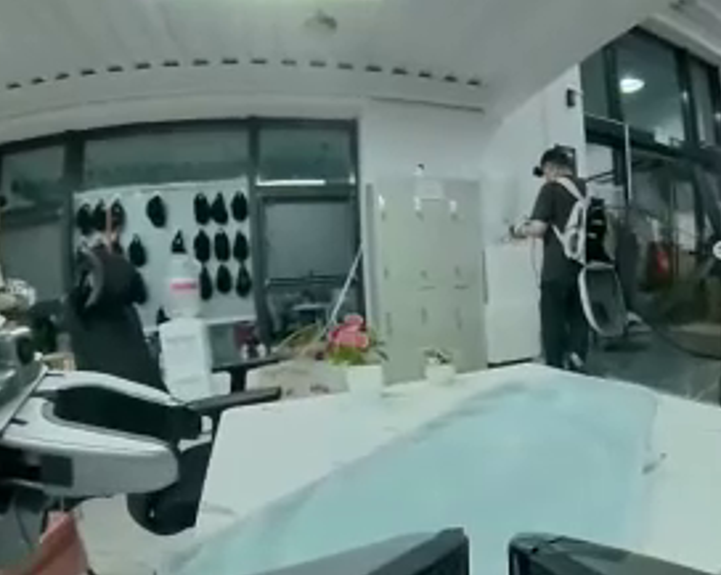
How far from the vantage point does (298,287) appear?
12.137 feet

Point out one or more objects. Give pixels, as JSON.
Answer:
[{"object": "dark glazed wall", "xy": [38, 173]}]

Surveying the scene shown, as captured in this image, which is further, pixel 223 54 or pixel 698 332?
pixel 223 54

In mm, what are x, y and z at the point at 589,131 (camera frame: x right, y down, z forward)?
(2512, -1908, 4024)

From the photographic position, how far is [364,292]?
365.5 centimetres

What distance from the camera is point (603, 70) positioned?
13.591ft

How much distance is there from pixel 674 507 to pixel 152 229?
13.211 ft

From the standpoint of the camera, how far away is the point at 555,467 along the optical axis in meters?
0.369

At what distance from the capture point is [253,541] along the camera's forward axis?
1.025 ft

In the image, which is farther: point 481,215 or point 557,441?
point 481,215

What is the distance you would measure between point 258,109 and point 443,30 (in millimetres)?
1738

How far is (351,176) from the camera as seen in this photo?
12.527 feet

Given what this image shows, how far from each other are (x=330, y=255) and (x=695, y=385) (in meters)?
3.106

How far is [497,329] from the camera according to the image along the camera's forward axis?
322.7cm

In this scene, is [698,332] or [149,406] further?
[698,332]

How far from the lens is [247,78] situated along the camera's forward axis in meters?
3.383

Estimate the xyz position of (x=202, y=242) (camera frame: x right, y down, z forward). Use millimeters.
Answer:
(-1386, -402, 3649)

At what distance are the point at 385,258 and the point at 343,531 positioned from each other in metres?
2.849
